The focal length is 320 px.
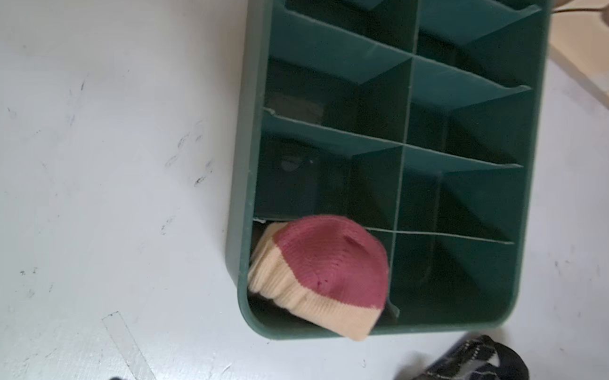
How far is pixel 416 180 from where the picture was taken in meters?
0.330

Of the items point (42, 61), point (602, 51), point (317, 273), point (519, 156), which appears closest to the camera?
point (317, 273)

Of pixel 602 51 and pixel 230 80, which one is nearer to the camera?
pixel 230 80

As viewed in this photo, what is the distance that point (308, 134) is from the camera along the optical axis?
23.1 centimetres

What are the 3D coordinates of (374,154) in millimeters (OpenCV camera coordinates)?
(55, -25, 266)

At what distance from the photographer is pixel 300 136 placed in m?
0.239

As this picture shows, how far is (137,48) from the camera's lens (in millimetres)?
222

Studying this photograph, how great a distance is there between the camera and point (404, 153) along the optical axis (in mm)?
261

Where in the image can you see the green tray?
[243, 131]

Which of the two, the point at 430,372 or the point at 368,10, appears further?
the point at 430,372

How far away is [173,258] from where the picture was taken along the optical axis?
22.9cm

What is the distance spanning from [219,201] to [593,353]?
1.900ft

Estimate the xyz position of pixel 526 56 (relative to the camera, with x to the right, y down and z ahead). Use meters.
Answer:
(0.178, -0.099, 0.285)

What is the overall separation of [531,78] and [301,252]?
0.241m

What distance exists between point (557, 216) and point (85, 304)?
0.532m

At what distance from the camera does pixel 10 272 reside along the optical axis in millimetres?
185

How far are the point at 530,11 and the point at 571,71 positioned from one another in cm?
23.6

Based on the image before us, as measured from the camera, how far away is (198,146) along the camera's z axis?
0.239 metres
